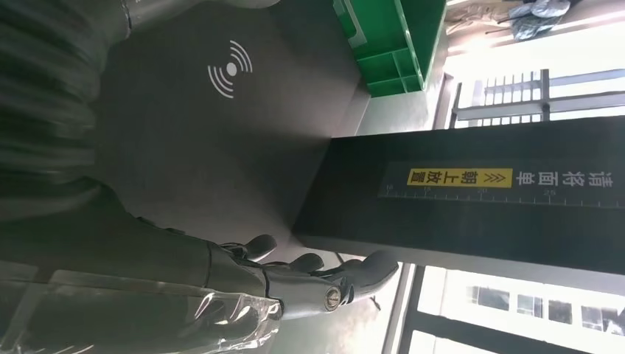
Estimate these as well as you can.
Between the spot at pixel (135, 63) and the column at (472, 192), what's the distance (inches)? Approximately 12 in.
